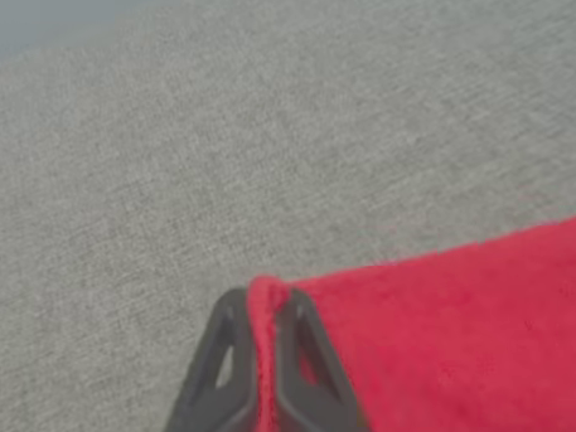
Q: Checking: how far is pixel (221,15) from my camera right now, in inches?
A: approximately 9.0 in
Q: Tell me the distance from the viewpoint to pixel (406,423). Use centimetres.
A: approximately 10.4 cm
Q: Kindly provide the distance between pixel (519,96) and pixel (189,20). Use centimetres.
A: approximately 12.9 cm
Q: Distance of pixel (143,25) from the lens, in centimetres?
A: approximately 24.5 cm
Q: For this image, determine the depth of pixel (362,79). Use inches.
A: approximately 7.0 in
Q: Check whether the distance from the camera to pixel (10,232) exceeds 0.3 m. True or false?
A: false
